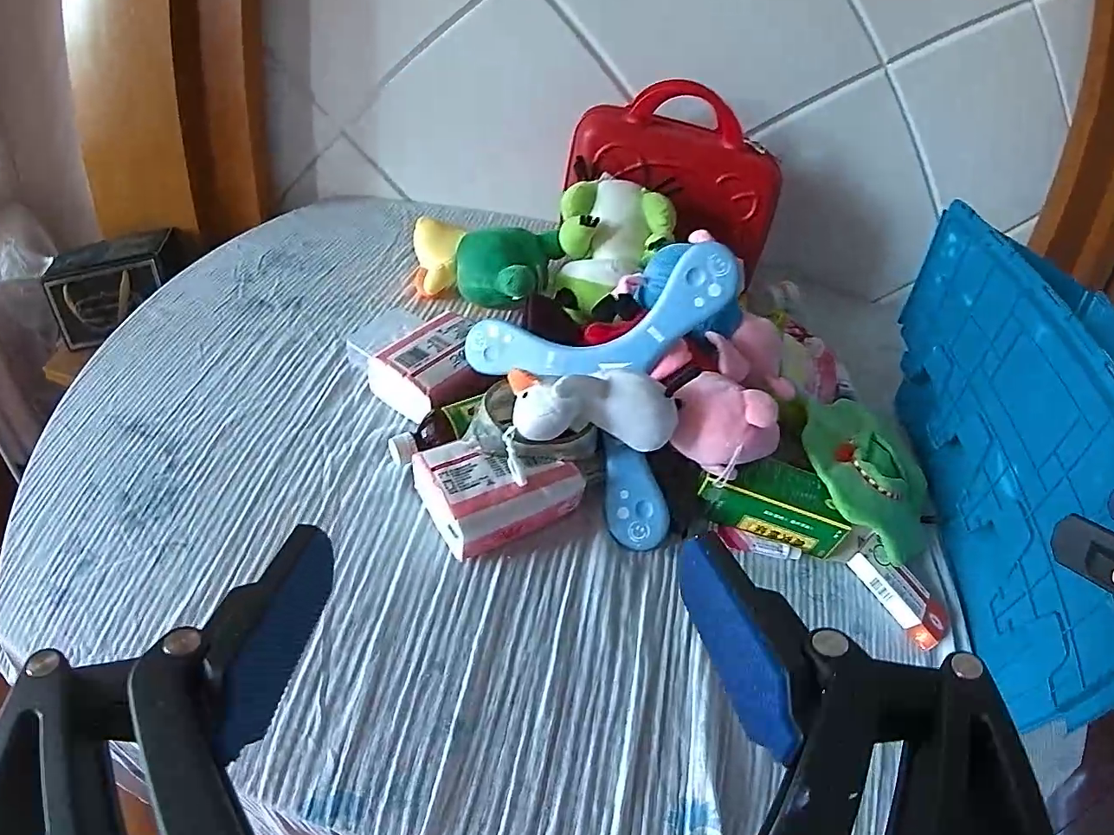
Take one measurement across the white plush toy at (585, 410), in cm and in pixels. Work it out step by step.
Real span ≈ 12.3 cm
Endpoints: (513, 410), (677, 411)
Span in pixels = √((677 − 513)² + (411 − 410)²) = 164 px
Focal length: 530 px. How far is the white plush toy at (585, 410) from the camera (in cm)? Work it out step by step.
Distance from the camera = focal length × real span ÷ span in pixels = 530 × 12.3 ÷ 164 = 39.8 cm
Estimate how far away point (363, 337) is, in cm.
56.3
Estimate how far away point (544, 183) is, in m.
0.851
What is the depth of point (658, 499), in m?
0.426
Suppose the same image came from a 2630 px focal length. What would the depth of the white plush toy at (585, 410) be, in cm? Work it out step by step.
Distance from the camera = focal length × real span ÷ span in pixels = 2630 × 12.3 ÷ 164 = 197.3 cm
